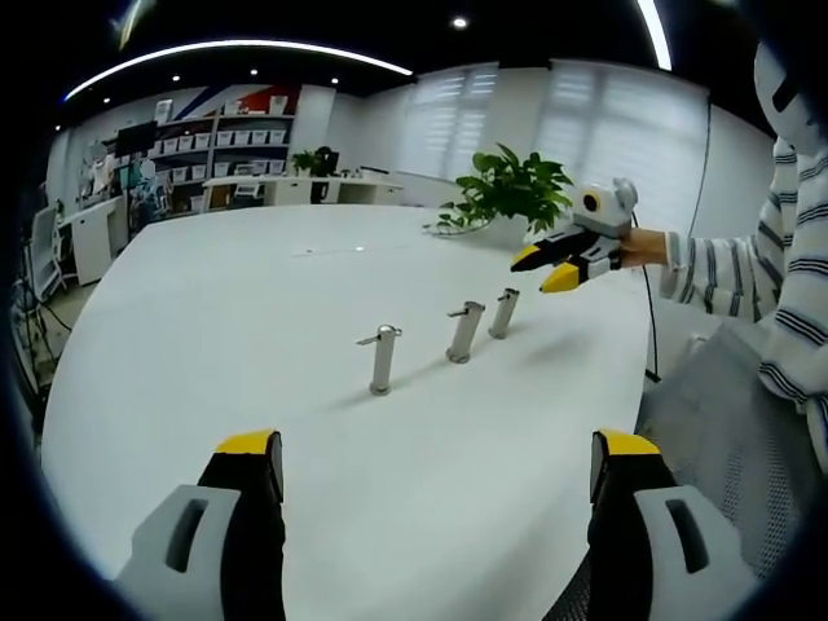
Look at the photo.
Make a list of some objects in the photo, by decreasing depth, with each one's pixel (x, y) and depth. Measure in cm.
1. white storage box: [258, 137], 313.8 cm
2. white window blind: [445, 118], 294.8 cm
3. white storage box: [241, 137], 291.8 cm
4. white desk: [280, 190], 223.3 cm
5. green potted plant: [509, 194], 78.2 cm
6. silver metal cylinder: [507, 302], 33.0 cm
7. silver metal cylinder: [470, 316], 26.6 cm
8. silver metal cylinder: [384, 339], 19.9 cm

